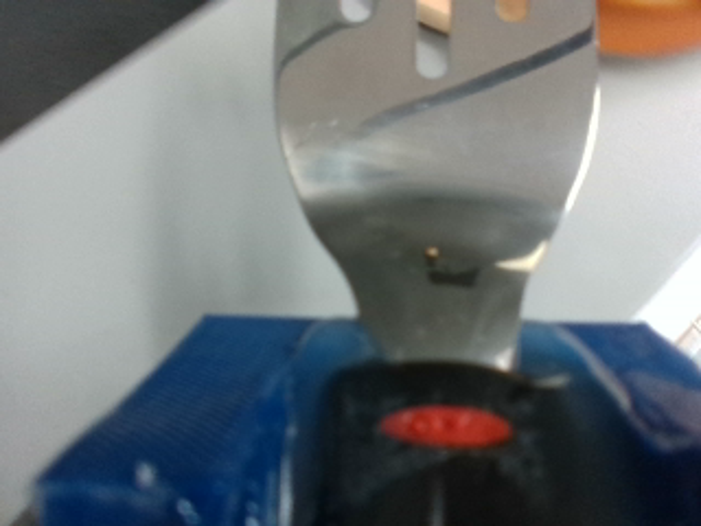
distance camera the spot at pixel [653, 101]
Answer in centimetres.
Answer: 21.8 cm, roughly.
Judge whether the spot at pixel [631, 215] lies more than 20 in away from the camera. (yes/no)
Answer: No
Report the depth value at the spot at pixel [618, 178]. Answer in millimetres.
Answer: 208 mm, roughly.
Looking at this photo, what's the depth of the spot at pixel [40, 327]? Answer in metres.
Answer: That's 0.189 m.
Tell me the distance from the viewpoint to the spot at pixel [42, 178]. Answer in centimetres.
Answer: Its depth is about 20.5 cm.
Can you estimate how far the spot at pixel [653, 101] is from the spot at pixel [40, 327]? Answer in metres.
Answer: approx 0.199 m
